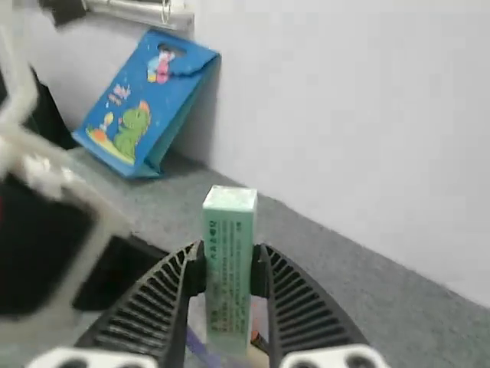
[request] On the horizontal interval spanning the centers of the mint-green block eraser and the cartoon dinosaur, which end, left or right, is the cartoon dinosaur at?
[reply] Left
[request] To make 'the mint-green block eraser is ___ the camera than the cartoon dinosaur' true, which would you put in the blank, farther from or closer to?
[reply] Closer to
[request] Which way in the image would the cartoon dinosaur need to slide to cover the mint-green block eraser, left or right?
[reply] Right
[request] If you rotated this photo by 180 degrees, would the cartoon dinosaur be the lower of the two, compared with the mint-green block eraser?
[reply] Yes
